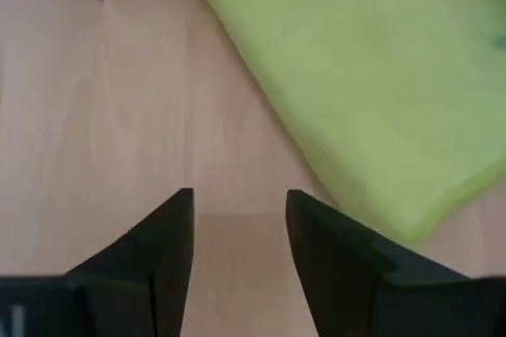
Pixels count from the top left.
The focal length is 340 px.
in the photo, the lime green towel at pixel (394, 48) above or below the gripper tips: above
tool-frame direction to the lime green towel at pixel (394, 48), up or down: up
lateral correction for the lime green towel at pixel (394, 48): right
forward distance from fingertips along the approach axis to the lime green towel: 7.3 centimetres
